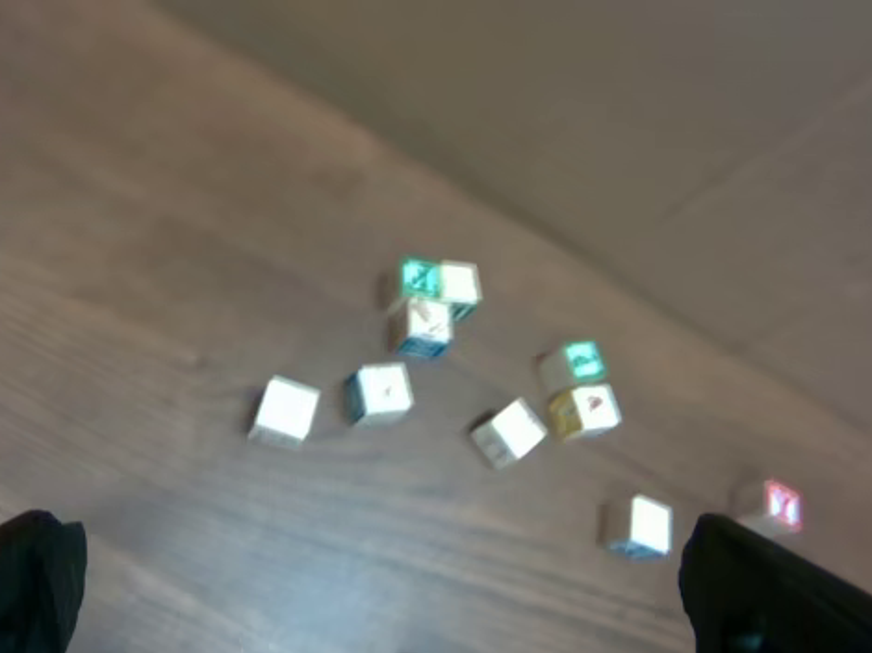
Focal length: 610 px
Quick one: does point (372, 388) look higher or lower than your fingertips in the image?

higher

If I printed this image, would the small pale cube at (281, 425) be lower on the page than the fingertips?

no

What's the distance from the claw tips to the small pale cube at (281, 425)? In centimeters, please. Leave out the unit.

26.1

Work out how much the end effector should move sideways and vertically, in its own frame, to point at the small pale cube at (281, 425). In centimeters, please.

left by 4.6, then down by 12.9

